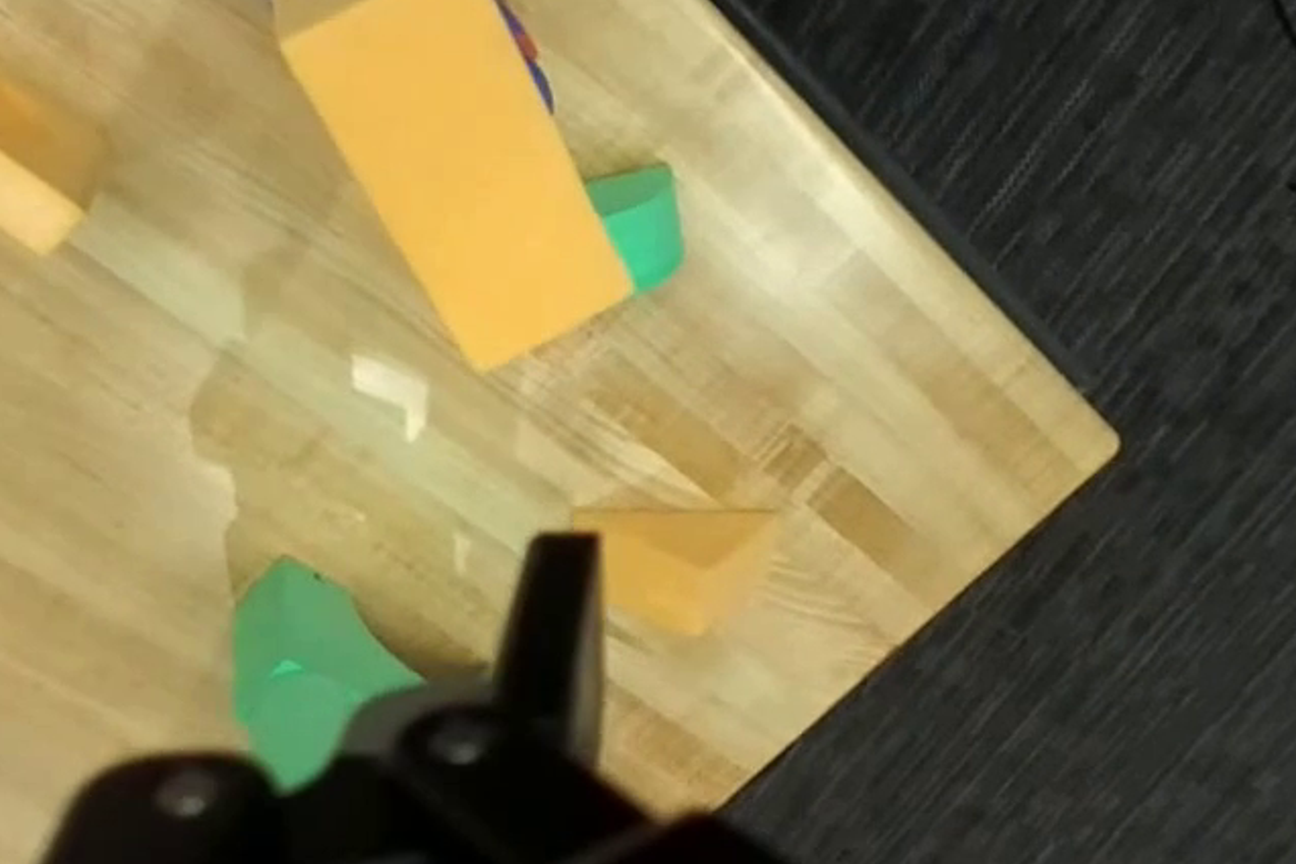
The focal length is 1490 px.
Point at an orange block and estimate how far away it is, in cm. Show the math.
Pixel: (387, 25)
Opposite edges: (364, 189), (540, 104)
Size in pixels = √((540 − 364)² + (189 − 104)²) = 195 px
Real size ≈ 3.7 cm
Depth = focal length × real size ÷ size in pixels = 1490 × 3.7 ÷ 195 = 28.3 cm
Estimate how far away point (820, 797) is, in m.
2.260
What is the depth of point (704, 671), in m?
0.758
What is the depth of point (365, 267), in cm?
61.1
